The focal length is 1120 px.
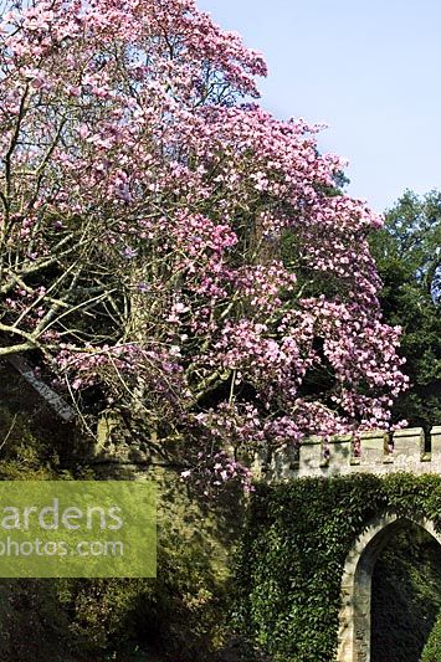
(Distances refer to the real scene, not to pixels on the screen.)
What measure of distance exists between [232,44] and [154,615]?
10462 mm

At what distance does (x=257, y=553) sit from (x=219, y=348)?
3.59m

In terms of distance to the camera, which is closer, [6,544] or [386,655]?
[6,544]

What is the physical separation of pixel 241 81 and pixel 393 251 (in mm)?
16333

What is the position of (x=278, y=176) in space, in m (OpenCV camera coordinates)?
(1.03, -2.71, 19.64)

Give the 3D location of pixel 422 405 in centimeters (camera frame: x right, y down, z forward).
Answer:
(561, 206, 3125)

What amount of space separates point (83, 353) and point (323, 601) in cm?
684

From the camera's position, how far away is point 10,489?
49.2ft

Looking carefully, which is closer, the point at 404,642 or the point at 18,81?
the point at 18,81

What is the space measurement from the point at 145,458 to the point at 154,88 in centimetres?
637

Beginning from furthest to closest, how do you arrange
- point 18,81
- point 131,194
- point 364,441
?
point 364,441 > point 131,194 > point 18,81

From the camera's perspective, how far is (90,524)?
16.5 m

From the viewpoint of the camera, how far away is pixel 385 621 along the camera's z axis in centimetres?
2054

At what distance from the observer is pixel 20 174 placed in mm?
14819

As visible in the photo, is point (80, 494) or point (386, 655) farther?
point (386, 655)

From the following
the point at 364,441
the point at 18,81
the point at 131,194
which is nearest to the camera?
the point at 18,81

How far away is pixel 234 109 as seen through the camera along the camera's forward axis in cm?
1991

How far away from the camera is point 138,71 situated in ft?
65.7

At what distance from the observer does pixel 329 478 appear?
18.9 meters

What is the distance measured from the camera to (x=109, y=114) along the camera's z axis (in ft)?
48.4

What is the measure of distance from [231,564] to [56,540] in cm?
482

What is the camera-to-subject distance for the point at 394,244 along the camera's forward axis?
126ft

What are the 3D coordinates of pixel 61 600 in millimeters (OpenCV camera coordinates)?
(-2164, 3664, 15272)
